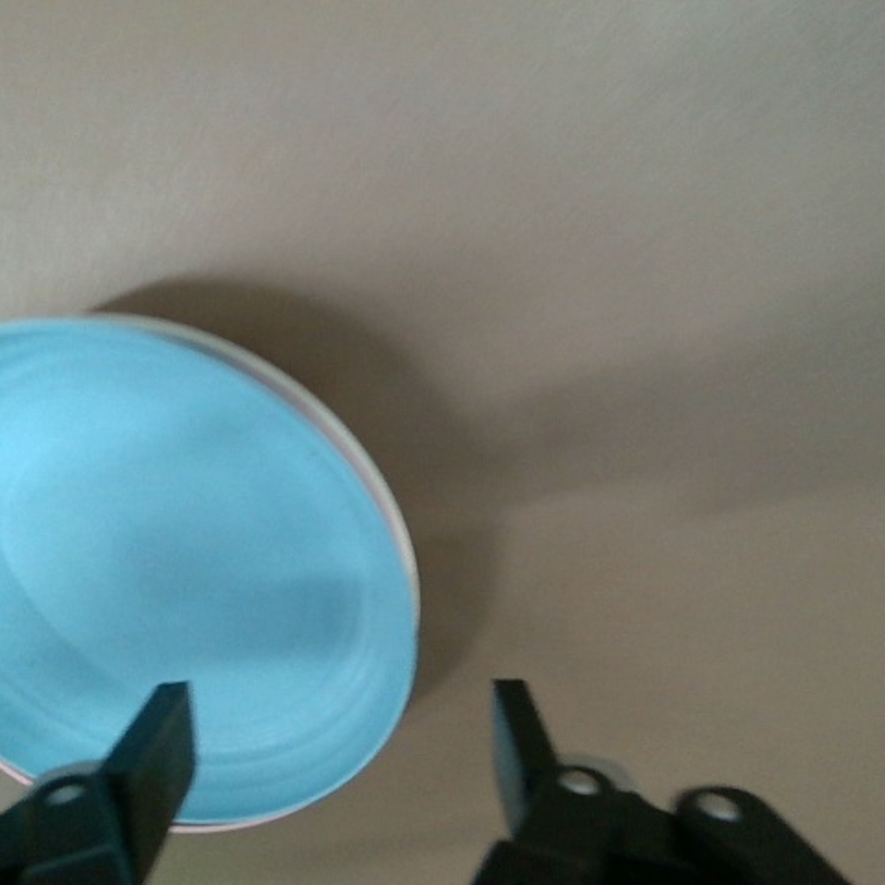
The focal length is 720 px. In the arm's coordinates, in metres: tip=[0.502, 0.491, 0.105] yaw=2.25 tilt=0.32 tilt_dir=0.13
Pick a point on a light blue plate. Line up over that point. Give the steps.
Light blue plate: at (98, 511)
Where the gripper would land: (393, 547)
Gap right in the image ≈ -0.109 m
Gap up in the image ≈ 0.000 m
Image right, in the arm's axes = (cos(yaw), sin(yaw)) = (cos(2.25), sin(2.25)) = (-0.628, 0.778)
Image up, in the arm's axes = (-sin(yaw), cos(yaw)) = (-0.778, -0.628)
Move = gap right · image right + gap up · image up = -0.109 · (-0.628, 0.778) + 0.000 · (-0.778, -0.628) = (0.068, -0.085) m
New position = tip + move = (0.502, 0.491) + (0.068, -0.085) = (0.570, 0.406) m
Distance to move = √(0.068² + (-0.085)²) = 0.109 m
Lined up to begin with (within 0.02 m)? 0.109 ≥ 0.02, so no
